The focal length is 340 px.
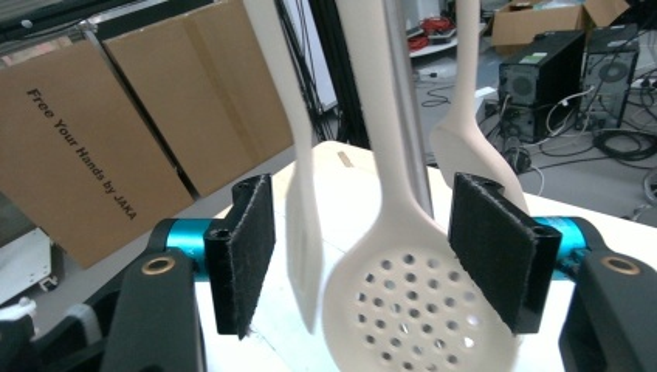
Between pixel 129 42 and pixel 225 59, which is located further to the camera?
pixel 225 59

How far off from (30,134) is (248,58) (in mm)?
1040

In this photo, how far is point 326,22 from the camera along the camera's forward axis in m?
1.258

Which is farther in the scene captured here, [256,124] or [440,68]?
[440,68]

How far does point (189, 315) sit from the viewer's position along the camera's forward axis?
2.06 inches

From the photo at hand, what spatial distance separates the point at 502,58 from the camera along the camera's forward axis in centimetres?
234.2

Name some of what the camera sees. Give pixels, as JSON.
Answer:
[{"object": "spatula", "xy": [304, 233]}, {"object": "spoon", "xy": [465, 146]}, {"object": "skimmer", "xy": [411, 309]}]

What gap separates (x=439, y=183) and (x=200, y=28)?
5.350 feet

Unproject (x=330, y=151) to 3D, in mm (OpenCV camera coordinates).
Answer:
(4, -64, 638)

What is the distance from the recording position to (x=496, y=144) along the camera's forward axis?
4.947ft

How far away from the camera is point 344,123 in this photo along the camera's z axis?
1508 millimetres

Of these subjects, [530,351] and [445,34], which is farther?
[445,34]

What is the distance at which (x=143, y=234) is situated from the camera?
1.784m

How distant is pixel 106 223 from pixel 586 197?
207.6cm

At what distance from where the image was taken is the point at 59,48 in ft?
4.494

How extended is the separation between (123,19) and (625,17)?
2941 mm

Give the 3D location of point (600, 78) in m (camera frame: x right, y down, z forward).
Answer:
(1.058, -0.416, 1.303)

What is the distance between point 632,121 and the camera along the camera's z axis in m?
1.407
